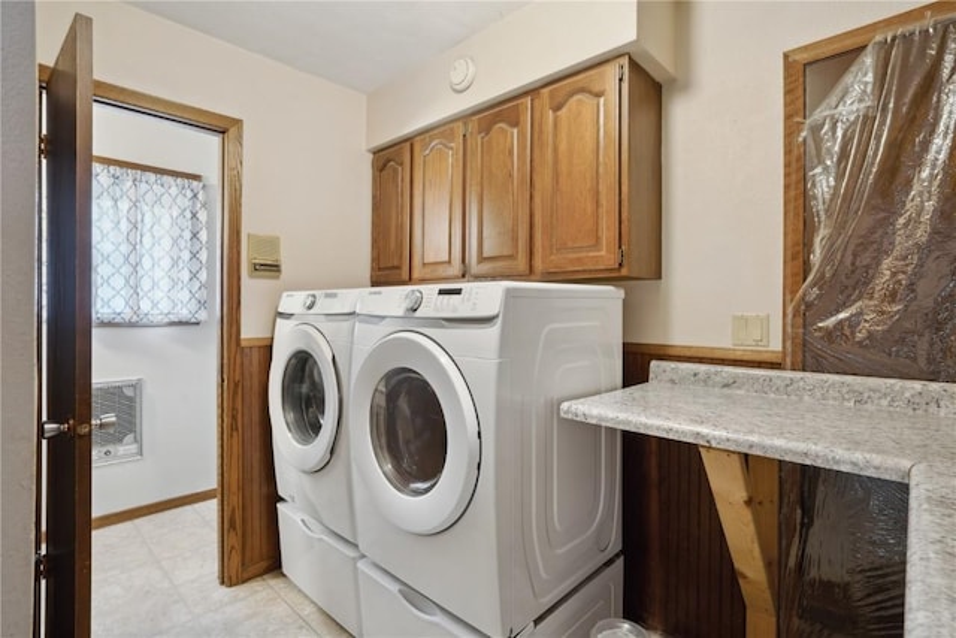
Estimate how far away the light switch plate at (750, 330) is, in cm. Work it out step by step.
Edge pixels: (731, 330), (770, 330)
True size: about 12.7 cm
Size in the image = 770 - 731 = 39 px
Focal length: about 470 px
Depth = focal length * true size / size in the image = 470 * 12.7 / 39 = 153.1 cm
